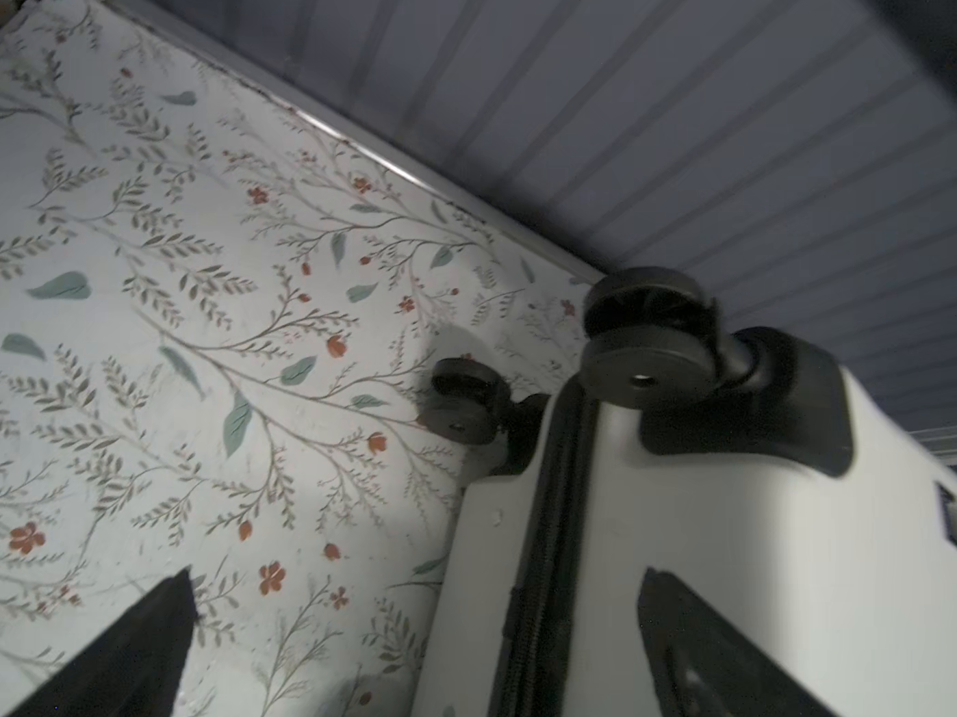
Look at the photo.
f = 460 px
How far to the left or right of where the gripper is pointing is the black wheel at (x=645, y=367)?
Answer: Approximately 10.7 centimeters to the right.
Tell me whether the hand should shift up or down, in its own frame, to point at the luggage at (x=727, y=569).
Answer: Shift down.
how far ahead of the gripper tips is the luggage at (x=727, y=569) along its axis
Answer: Roughly 5.6 centimeters.
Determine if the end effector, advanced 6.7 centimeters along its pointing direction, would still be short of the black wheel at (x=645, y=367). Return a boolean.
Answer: true
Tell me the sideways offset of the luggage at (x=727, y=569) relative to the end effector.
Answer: Estimate: 11.9 centimeters to the right.
